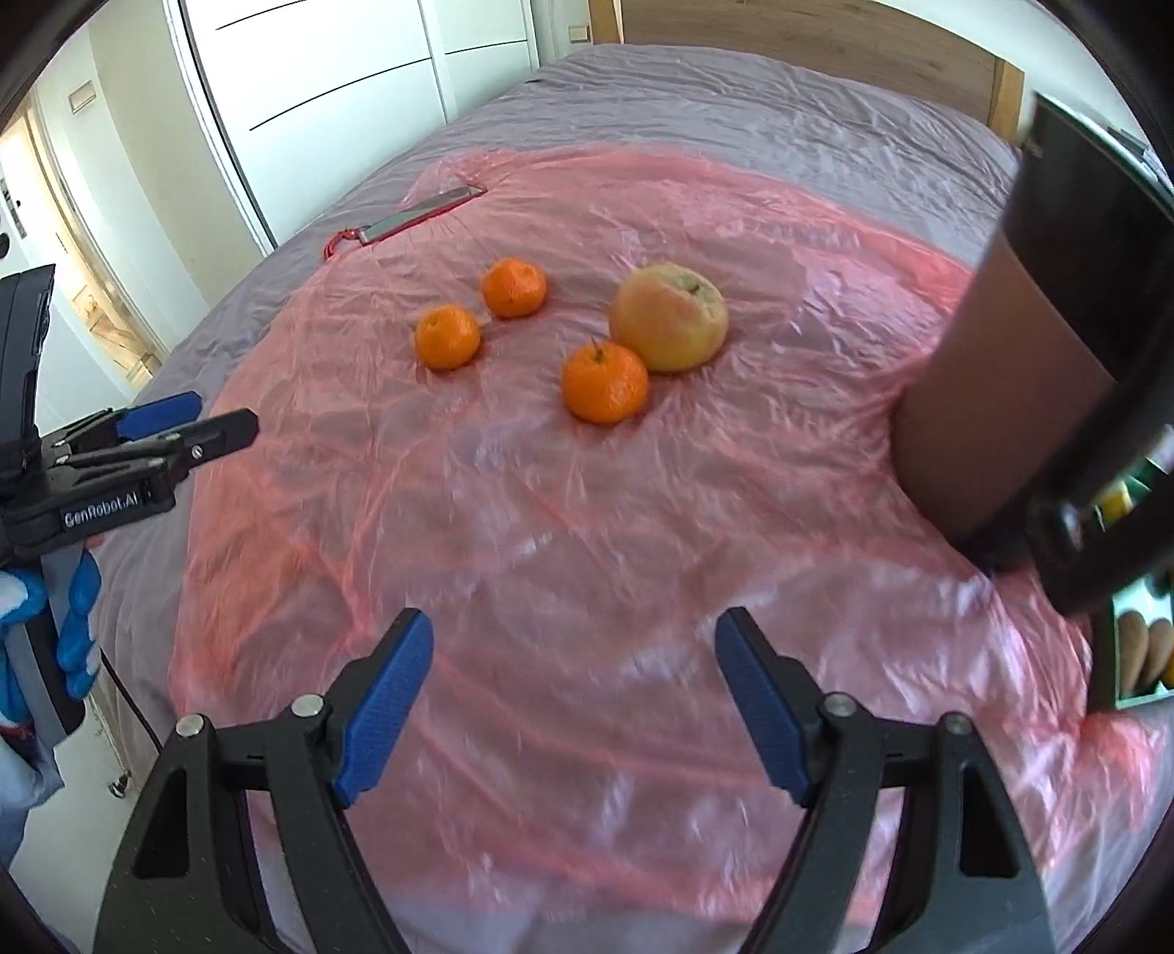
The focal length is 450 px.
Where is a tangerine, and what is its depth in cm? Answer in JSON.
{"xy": [605, 379], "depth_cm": 23.4}
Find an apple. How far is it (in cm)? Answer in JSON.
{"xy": [670, 312], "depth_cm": 23.6}
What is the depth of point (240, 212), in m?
0.599
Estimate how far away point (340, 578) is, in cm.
20.2
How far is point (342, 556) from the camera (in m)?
0.208
